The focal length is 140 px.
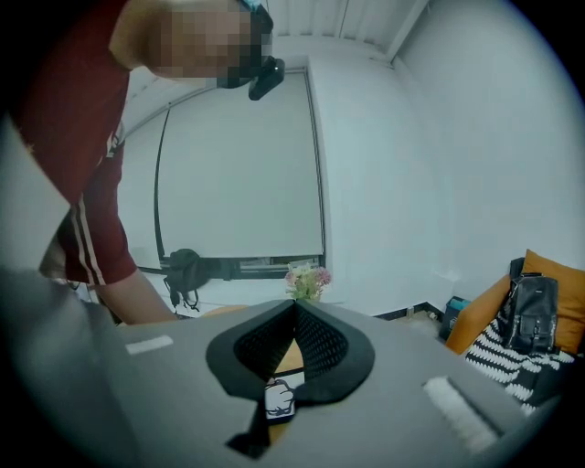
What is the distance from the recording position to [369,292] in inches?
36.28

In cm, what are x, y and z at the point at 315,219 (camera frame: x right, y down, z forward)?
(17.0, -10.3, 109.1)

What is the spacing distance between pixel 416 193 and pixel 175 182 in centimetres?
216.0

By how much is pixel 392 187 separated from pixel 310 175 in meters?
0.635

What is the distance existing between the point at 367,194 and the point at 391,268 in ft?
1.905

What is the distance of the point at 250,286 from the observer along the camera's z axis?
111.6cm

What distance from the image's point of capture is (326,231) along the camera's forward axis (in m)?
1.047

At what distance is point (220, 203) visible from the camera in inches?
43.09

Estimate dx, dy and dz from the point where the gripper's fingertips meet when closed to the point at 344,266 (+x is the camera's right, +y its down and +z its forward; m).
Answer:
(0.350, 0.180, 0.802)

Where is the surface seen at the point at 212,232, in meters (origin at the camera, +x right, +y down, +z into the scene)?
(-0.726, -0.001, 1.120)

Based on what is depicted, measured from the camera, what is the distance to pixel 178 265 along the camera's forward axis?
95.1 cm

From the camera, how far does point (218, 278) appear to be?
3.930ft

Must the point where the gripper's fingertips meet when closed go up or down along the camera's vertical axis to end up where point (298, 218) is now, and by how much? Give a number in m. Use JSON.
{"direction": "up", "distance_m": 0.170}

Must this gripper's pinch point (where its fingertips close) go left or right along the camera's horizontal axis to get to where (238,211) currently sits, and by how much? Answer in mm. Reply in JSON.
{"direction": "left", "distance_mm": 463}

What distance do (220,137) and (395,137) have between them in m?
1.508

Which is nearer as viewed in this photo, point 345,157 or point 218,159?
point 345,157

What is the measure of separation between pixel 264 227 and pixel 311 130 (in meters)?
0.926

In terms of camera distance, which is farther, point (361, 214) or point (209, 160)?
point (209, 160)

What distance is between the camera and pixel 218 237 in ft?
3.683

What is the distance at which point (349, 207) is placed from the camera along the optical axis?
87.7 cm

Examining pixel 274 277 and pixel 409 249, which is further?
pixel 274 277

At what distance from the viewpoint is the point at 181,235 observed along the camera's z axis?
113.4cm

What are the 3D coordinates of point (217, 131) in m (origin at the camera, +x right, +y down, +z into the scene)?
(-0.737, -0.968, 1.039)

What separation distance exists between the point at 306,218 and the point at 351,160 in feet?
1.790

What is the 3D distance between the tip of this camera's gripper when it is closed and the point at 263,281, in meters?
1.205
